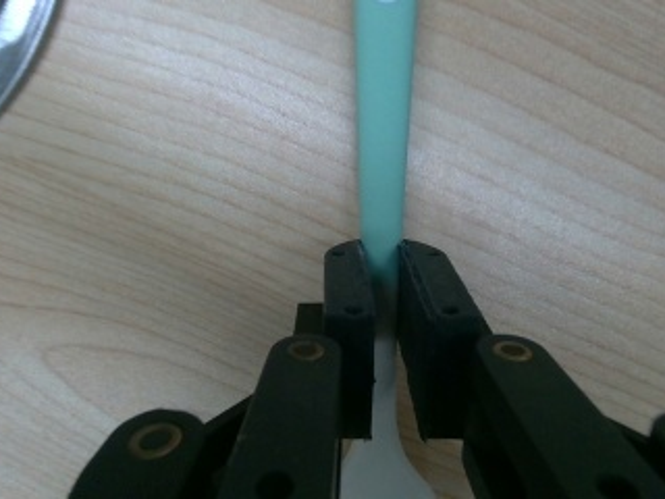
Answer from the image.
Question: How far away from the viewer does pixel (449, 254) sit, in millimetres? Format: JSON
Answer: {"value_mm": 119}

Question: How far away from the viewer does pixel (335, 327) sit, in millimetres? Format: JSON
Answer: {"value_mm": 75}

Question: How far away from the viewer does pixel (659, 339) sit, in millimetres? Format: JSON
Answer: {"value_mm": 118}

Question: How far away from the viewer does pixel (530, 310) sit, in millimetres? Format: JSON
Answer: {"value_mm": 119}

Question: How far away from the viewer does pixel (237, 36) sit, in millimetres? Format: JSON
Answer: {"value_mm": 116}

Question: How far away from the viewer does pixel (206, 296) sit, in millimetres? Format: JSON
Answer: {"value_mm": 122}

